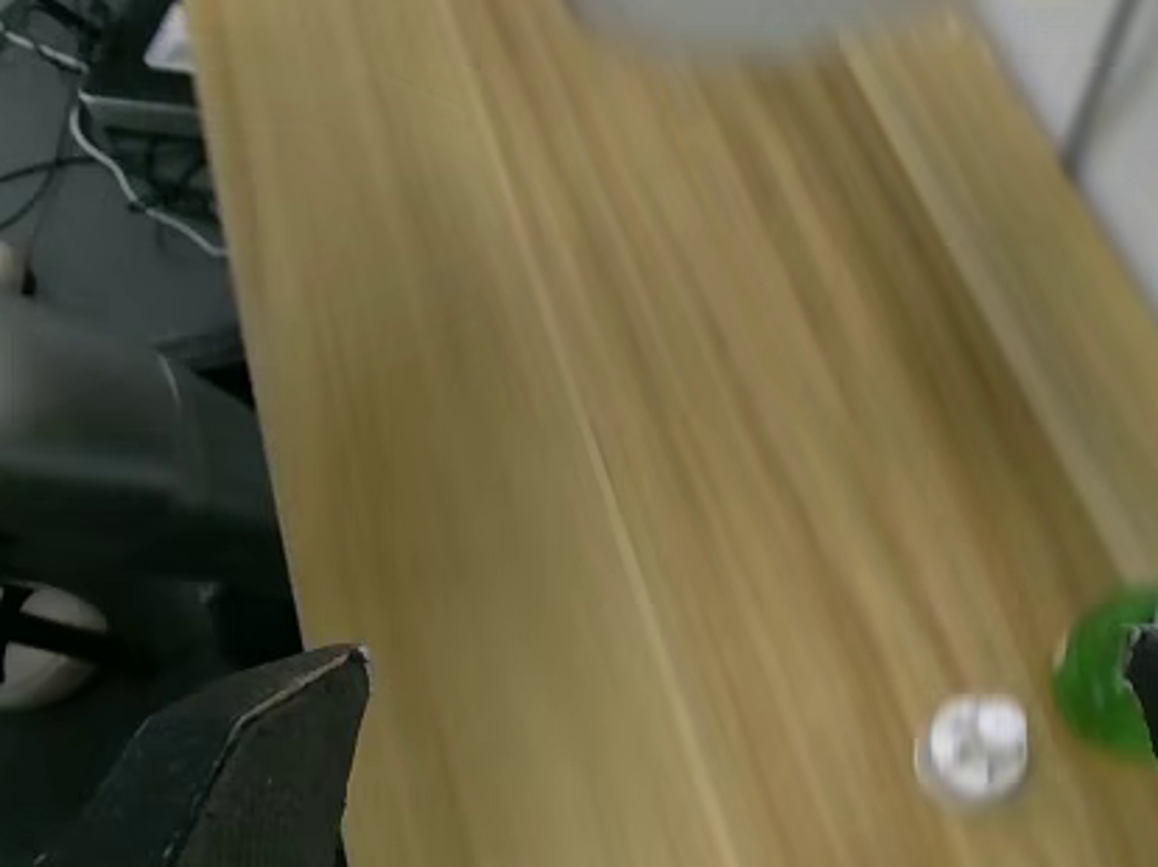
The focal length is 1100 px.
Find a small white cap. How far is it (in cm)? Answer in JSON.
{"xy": [974, 748], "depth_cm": 30.8}
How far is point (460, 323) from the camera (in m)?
0.361
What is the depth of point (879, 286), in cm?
37.3
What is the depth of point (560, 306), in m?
0.365
